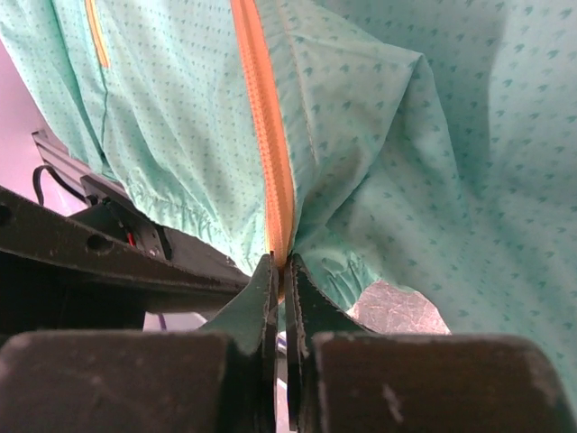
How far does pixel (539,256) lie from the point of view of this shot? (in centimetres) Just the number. 12.8
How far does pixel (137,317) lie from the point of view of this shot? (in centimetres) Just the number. 19.3
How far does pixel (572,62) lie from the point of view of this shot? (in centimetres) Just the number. 10.6
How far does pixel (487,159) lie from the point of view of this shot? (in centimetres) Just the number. 13.2
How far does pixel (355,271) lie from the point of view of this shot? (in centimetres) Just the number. 16.9
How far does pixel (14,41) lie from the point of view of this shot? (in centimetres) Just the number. 34.2
